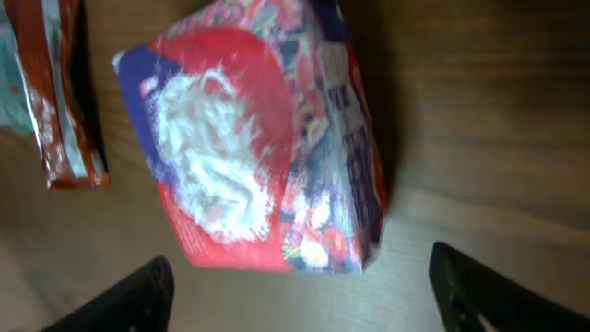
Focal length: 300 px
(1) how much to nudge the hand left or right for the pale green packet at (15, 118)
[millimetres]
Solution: Taken left-right from the claw, the pale green packet at (15, 118) is located 233 millimetres to the left.
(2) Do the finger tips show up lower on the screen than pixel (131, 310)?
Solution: No.
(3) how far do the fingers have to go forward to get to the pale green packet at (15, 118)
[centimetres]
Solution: The axial distance from the jaws to the pale green packet at (15, 118) is 16.8 centimetres.
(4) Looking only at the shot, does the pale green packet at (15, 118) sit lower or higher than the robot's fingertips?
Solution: The pale green packet at (15, 118) is higher in the shot.
